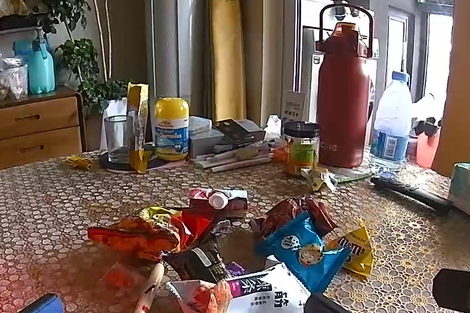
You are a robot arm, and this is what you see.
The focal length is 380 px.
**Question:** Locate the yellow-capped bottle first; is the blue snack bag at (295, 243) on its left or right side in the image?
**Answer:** Right

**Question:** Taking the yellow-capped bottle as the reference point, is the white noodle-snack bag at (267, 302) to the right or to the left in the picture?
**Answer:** Right

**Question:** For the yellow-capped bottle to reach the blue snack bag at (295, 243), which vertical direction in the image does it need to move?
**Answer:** Down

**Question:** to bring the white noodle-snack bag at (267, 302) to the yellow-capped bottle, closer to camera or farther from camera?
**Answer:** Farther

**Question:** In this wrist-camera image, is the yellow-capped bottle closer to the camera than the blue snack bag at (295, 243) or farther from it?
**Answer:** Farther

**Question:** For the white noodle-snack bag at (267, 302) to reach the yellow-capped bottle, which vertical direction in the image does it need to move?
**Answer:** Up

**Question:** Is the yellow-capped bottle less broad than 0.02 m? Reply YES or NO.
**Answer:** NO

